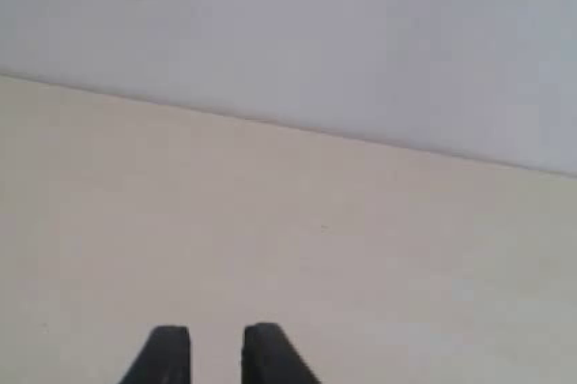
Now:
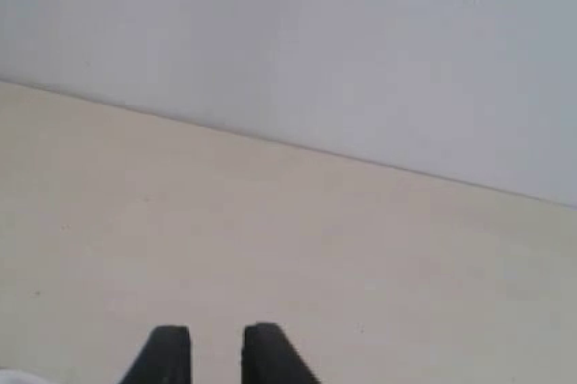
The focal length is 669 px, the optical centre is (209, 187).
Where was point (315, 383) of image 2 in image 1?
on the gripper
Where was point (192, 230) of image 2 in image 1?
[379, 263]
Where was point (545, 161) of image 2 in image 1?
out of view
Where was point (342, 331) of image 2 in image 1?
out of view
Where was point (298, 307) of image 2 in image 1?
[513, 355]
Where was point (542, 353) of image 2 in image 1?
out of view
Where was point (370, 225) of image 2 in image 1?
out of view
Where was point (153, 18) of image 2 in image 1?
[331, 31]
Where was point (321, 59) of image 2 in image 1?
[534, 65]
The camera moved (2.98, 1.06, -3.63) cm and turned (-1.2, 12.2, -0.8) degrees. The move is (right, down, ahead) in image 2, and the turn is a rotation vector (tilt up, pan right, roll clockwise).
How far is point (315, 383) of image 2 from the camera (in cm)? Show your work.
Match in image 1: it moves with the camera, so can't triangulate
Depth by eye ~ 9.4 cm
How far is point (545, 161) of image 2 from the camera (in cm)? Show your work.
Match in image 1: out of view, so can't triangulate
Depth by eye ~ 53.5 cm
